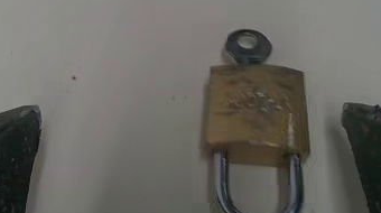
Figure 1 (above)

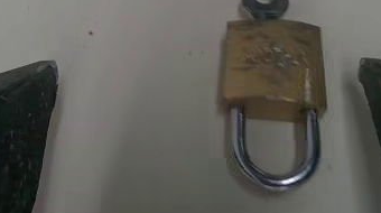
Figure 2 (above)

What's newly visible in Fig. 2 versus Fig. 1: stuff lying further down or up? down
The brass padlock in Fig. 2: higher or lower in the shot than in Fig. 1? higher
